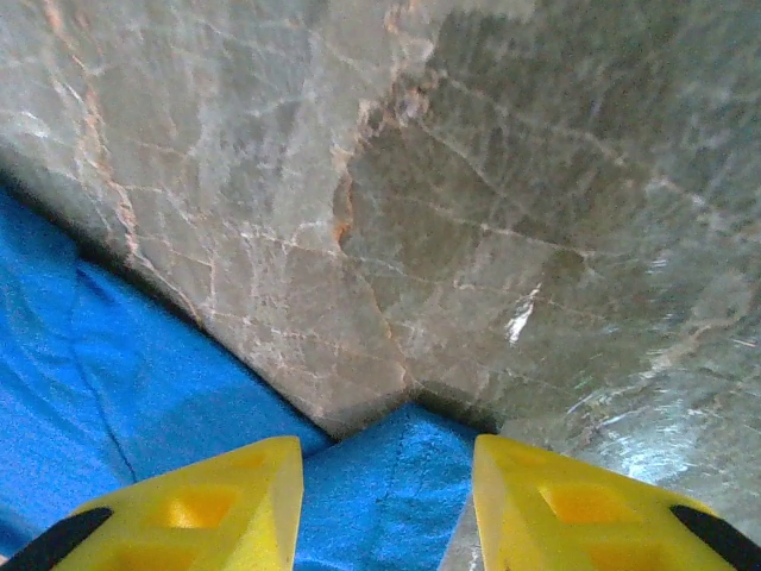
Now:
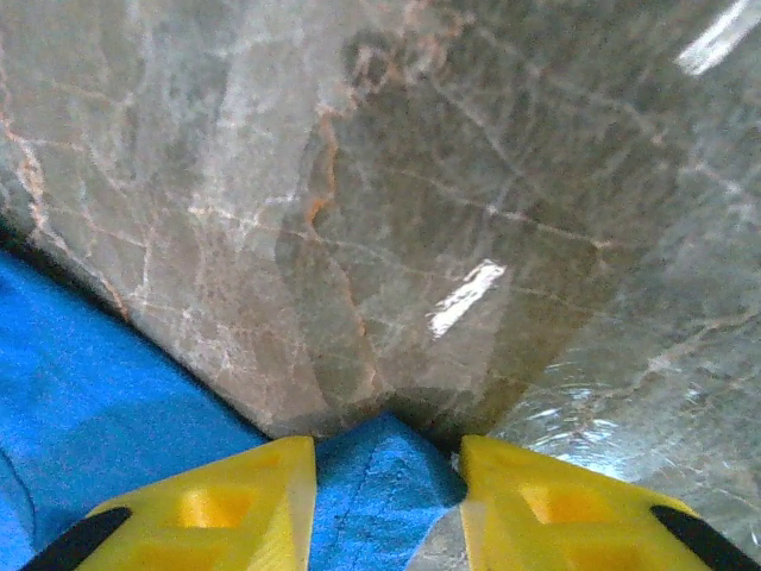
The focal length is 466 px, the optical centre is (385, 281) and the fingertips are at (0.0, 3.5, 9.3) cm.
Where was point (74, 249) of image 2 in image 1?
[158, 268]
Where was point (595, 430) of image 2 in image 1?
[611, 427]
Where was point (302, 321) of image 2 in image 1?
[339, 326]
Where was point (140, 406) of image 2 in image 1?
[214, 398]
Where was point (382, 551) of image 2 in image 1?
[422, 532]
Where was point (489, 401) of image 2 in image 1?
[508, 398]
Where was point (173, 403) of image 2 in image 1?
[239, 397]
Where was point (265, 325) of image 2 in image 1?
[309, 329]
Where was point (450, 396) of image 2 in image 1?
[473, 393]
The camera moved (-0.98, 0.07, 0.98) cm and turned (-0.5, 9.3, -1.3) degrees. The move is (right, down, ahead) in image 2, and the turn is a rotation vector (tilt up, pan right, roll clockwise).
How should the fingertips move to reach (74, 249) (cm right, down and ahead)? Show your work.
Same point in image 1: (158, 268)
Lens distortion: small
Corrected for the turn = (158, 268) rotated by (0.5, -9.3, 1.3) degrees = (56, 256)
Parallax in x = 56 - 74 = -18 px
Pixels from centre = 56 - 385 = -329 px
Depth = (focal length * move right - pixels from centre * move ahead) / parallax = (466 * (-0.98) - (-329) * 0.98) / (-18) = (-456.68 - (-322.42)) / (-18) = -134.26 / (-18) = 7.5 cm
Right of the camera = (x - centre x) * depth / focal length = (74 - 385) * 7.5 / 466 = -5.0 cm
Down from the camera = (y - centre y) * depth / focal length = (249 - 281) * 7.5 / 466 = -0.5 cm
Offset = (right, down, depth) - fingertips = (-5.0, -0.5, 7.5) - (0.0, 3.5, 9.3) = (-5.0, -4.0, -1.8) cm
Between the fingers? no
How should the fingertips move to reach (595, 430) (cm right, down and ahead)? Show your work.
Same point in image 1: (611, 427)
Lens distortion: small
Corrected for the turn = (611, 427) rotated by (0.5, -9.3, 1.3) degrees = (520, 418)
Parallax in x = 520 - 595 = -75 px
Pixels from centre = 520 - 385 = 135 px
Depth = (focal length * move right - pixels from centre * move ahead) / parallax = (466 * (-0.98) - 135 * 0.98) / (-75) = (-456.68 - 132.3) / (-75) = -588.98 / (-75) = 7.9 cm
Right of the camera = (x - centre x) * depth / focal length = (595 - 385) * 7.9 / 466 = 3.6 cm
Down from the camera = (y - centre y) * depth / focal length = (430 - 281) * 7.9 / 466 = 2.5 cm
Offset = (right, down, depth) - fingertips = (3.6, 2.5, 7.9) - (0.0, 3.5, 9.3) = (3.6, -1.0, -1.4) cm
Between the fingers? maybe
